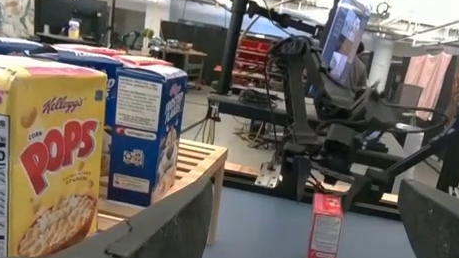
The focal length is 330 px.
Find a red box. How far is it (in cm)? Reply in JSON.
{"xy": [327, 203], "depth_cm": 48.5}
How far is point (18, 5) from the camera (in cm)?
477.3
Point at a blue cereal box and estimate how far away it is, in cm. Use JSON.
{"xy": [151, 86], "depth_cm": 26.6}
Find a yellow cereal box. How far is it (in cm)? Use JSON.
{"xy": [29, 101], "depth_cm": 16.2}
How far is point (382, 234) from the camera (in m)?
0.68
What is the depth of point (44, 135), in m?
0.18
